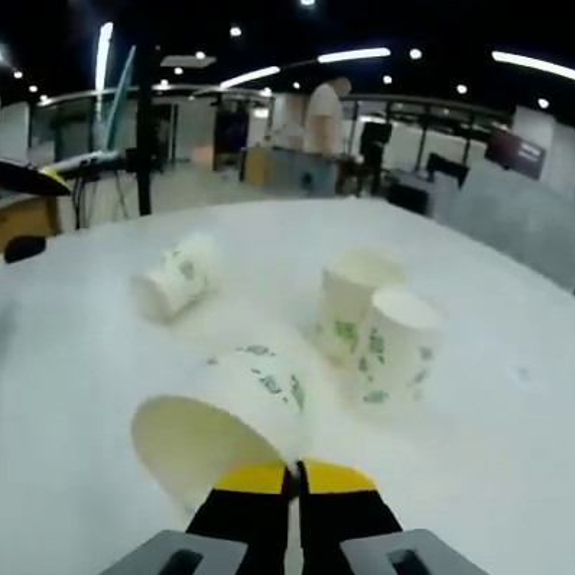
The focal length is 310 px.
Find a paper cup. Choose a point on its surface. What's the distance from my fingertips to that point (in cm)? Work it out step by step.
Where the fingertips would meet: at (316, 450), depth ≈ 12.8 cm
Paper cup: at (399, 331), depth ≈ 17.7 cm
Ahead = object depth - fingertip depth = 17.7 - 12.8 = 4.9 cm
Right of the fingertips ≈ 5.4 cm
Down from the fingertips ≈ -5.2 cm
Distance = √(ahead² + right² + down²) = √(4.9² + 5.4² + (-5.2)²) = 9.0 cm
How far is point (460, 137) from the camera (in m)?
4.165
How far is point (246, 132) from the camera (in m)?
5.472
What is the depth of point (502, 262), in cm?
64.6
